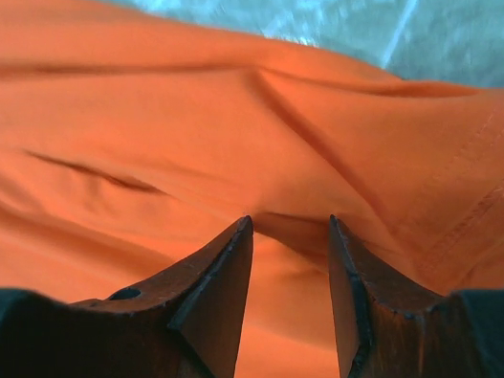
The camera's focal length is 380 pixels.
With respect to the gripper tips, the lateral displacement of the orange cloth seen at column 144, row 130 is 6.6 cm to the left.
Measured along the approach axis, the fingertips are short of the orange cloth by 4.4 cm.
